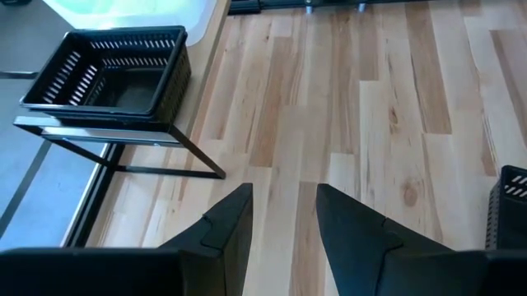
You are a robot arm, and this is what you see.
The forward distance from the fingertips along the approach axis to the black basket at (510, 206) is 8 inches.
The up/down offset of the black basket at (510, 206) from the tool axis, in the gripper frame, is 5 inches down.
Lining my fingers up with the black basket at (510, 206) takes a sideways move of 12 inches to the right.
